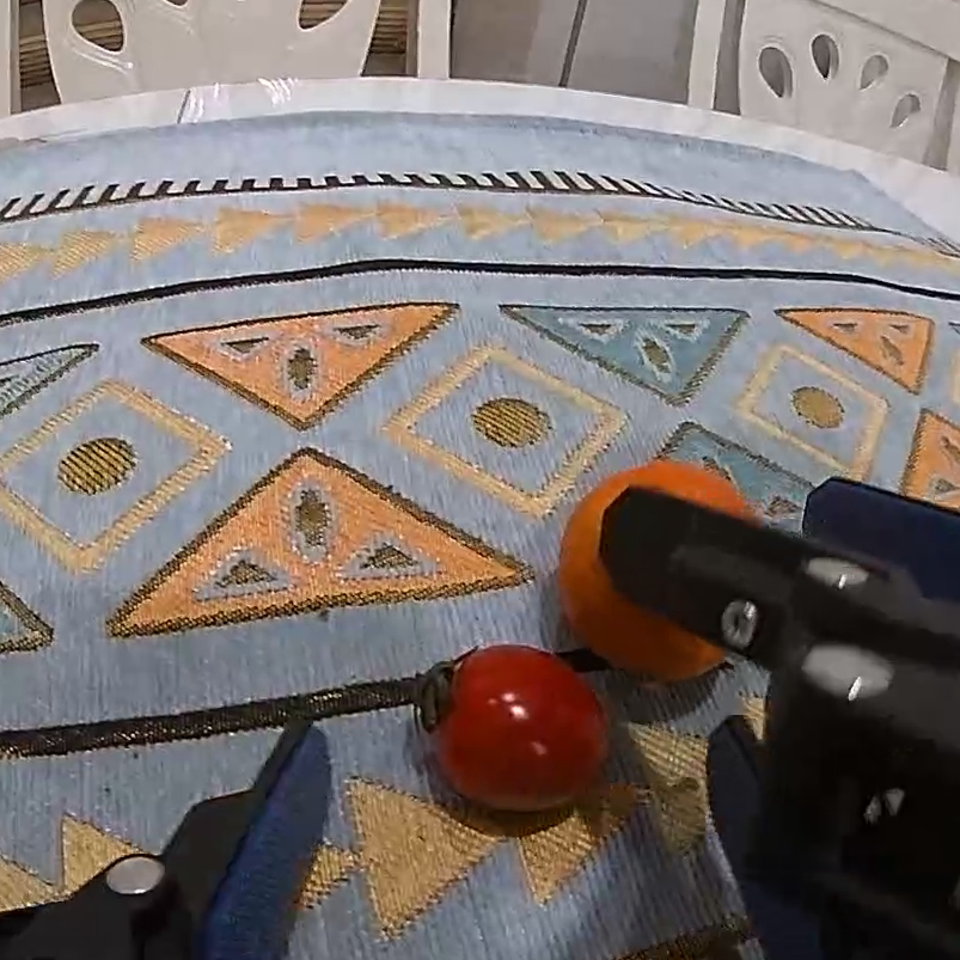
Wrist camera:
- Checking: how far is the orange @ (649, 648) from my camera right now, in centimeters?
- I'd estimate 13.1 cm.
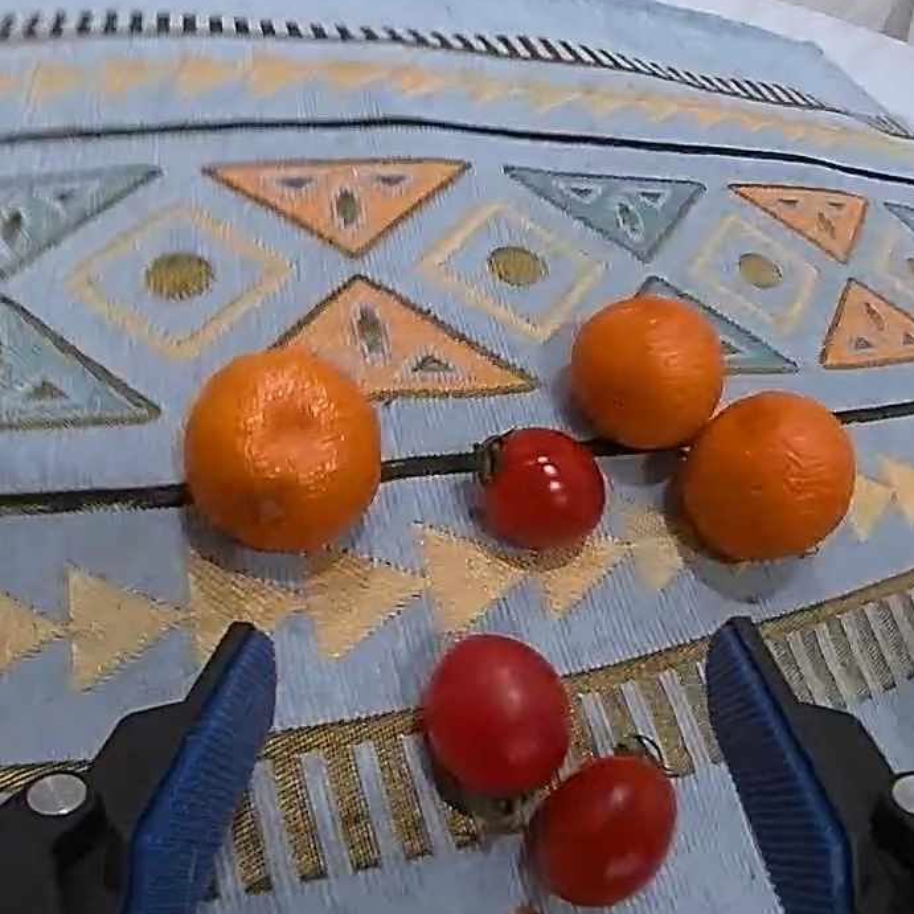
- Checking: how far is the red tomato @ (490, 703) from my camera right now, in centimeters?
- I'd estimate 14.6 cm.
